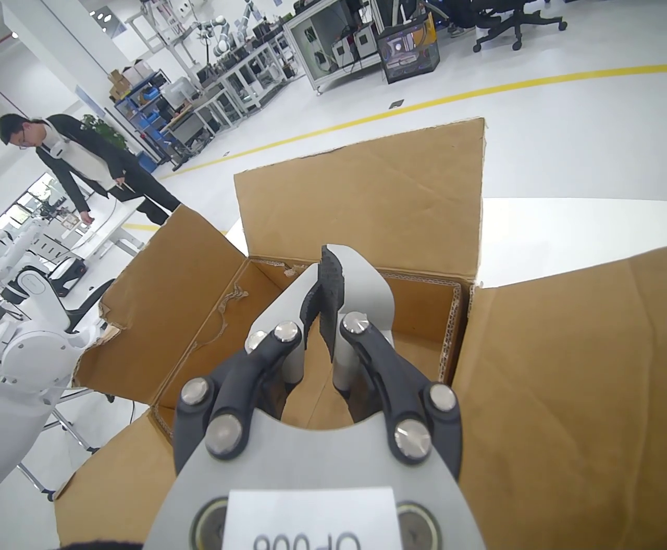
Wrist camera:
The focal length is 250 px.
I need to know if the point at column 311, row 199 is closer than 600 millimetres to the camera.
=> Yes.
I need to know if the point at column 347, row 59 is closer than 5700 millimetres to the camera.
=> Yes.
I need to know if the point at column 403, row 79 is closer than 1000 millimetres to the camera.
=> No.
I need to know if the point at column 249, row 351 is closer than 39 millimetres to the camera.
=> No.
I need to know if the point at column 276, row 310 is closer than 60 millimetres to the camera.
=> No.
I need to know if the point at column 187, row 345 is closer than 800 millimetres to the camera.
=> Yes.
